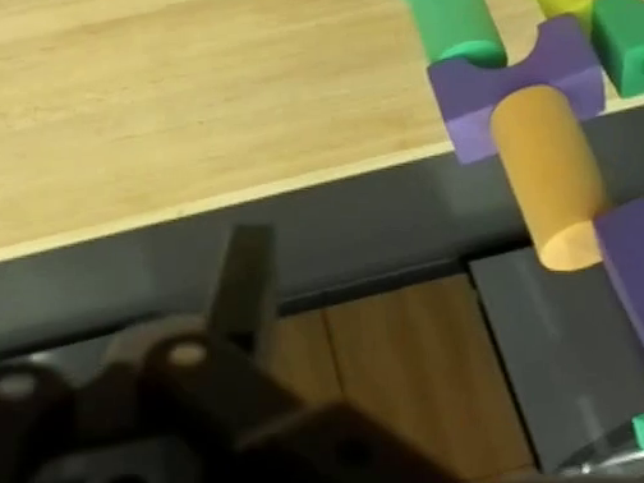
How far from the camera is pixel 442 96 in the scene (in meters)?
0.442

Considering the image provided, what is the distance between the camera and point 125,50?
1.976 feet

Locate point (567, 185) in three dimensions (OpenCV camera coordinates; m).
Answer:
(0.104, -0.024, 0.391)

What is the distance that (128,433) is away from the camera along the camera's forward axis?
0.112m

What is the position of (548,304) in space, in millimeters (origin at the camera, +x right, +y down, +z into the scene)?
(811, 223, 3345)

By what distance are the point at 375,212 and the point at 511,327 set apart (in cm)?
65.2

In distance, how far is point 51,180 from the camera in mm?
699

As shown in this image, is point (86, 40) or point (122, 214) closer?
point (86, 40)

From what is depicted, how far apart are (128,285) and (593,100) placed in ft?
9.349

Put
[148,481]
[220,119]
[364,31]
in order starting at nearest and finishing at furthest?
[148,481] < [364,31] < [220,119]

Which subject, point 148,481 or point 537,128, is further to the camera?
point 537,128

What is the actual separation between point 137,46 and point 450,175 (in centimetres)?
250.5

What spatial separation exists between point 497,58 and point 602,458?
285.4 centimetres

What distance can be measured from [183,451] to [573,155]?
320mm

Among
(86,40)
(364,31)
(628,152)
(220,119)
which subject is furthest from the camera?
(628,152)

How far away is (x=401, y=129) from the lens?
737mm

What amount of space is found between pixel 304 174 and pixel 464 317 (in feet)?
8.656

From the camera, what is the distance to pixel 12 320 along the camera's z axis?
3.216 m

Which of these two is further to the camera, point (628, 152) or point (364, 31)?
point (628, 152)

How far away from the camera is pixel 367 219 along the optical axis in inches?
124.70

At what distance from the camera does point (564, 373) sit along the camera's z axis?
3.219 m

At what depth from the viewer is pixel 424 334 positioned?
10.836ft

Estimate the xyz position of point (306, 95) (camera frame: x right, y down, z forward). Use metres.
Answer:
(-0.011, -0.107, 0.677)
